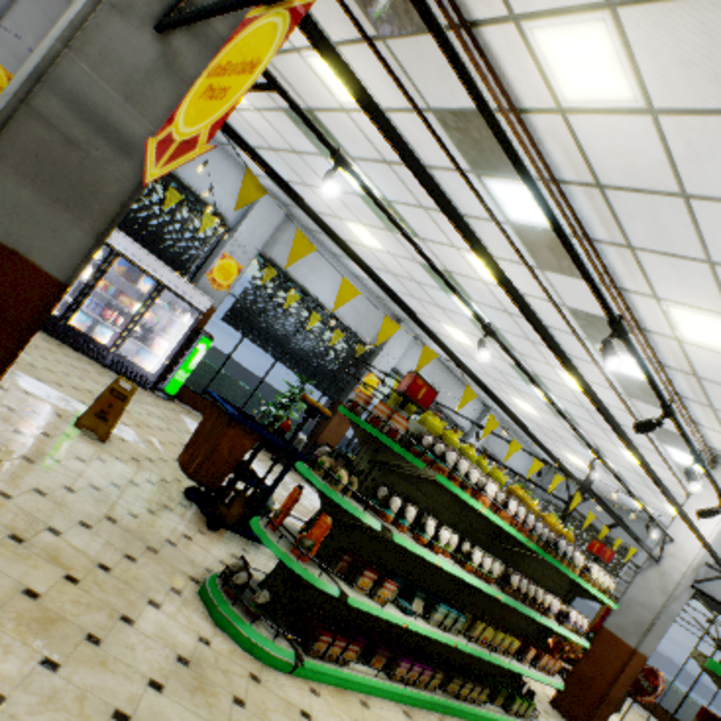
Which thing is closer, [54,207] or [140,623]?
[54,207]

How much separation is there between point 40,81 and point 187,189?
10.8 meters

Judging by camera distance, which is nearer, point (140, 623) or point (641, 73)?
point (140, 623)

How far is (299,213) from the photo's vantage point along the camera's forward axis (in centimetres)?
1439

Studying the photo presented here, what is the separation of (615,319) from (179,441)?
8.19m

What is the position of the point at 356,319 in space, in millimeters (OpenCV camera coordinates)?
(-37, -993, 16806)

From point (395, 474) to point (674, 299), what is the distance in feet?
12.4

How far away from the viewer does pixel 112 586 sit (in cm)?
429

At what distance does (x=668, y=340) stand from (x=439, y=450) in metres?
4.20

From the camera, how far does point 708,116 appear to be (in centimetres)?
438

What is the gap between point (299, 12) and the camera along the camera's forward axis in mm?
2111

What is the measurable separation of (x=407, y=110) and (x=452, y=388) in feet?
42.7

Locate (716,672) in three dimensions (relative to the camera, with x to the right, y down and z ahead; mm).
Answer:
(1663, 1462, 2694)

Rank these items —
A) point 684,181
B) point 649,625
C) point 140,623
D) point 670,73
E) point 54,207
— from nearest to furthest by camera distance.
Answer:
1. point 54,207
2. point 140,623
3. point 670,73
4. point 684,181
5. point 649,625

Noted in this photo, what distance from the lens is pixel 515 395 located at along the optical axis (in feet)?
53.7

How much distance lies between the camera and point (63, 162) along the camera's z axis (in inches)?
134

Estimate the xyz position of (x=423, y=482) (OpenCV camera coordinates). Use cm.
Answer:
(60, 115, 569)

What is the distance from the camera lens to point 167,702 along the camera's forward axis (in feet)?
11.1

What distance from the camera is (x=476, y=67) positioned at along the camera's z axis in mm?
5218

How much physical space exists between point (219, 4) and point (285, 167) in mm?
9581

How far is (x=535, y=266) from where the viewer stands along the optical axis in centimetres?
845

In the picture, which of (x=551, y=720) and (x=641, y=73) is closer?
(x=641, y=73)

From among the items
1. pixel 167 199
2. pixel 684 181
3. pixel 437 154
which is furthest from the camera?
pixel 167 199
